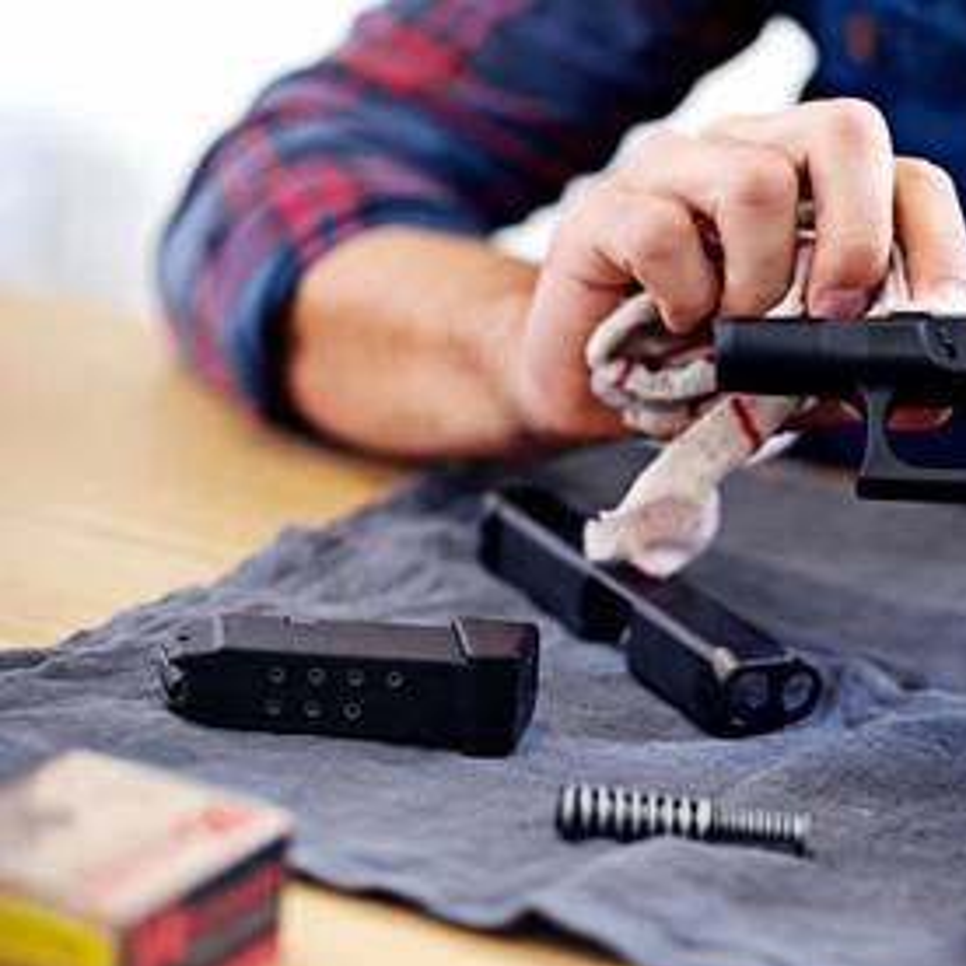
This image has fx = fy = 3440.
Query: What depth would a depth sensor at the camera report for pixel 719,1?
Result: 1367 millimeters
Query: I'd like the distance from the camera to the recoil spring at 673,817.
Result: 906 millimeters
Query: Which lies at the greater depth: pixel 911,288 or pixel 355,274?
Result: Pixel 355,274
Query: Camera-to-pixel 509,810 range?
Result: 911 millimeters
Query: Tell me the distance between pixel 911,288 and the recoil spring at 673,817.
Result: 197 millimeters
